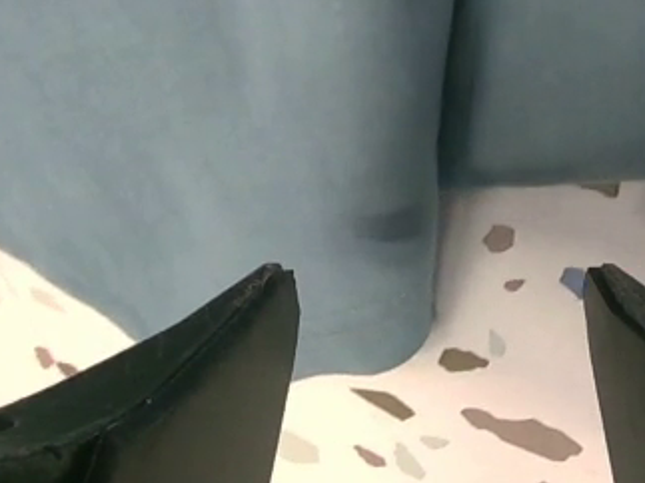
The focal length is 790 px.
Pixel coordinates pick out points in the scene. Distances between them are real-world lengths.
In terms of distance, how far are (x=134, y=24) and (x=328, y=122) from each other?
5.2cm

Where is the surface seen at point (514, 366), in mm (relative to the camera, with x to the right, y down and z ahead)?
(47, 30, 189)

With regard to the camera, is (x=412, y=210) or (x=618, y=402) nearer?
(x=618, y=402)

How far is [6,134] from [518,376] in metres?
0.141

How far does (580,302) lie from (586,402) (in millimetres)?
30

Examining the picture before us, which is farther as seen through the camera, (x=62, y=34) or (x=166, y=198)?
(x=166, y=198)

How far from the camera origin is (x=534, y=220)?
165mm

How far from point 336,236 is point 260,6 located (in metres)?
0.053

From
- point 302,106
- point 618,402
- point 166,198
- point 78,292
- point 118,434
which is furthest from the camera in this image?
point 78,292

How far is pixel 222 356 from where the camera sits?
104 millimetres

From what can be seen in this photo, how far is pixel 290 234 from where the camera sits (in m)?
0.189

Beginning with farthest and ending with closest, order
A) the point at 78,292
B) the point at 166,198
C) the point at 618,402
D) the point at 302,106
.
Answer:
the point at 78,292 → the point at 166,198 → the point at 302,106 → the point at 618,402

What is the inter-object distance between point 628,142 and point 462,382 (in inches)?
3.36

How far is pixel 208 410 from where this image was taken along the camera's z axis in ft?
0.324

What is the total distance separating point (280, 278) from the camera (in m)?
0.139

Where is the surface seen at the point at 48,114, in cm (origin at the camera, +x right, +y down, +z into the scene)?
(-6.6, -3.1, 20.0)

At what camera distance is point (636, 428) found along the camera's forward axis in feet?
0.352

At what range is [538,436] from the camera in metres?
0.198

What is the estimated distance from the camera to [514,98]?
0.143 meters

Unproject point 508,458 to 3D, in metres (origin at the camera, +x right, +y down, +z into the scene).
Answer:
(0.049, 0.057, 0.207)

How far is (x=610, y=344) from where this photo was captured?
123 millimetres

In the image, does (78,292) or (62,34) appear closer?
(62,34)
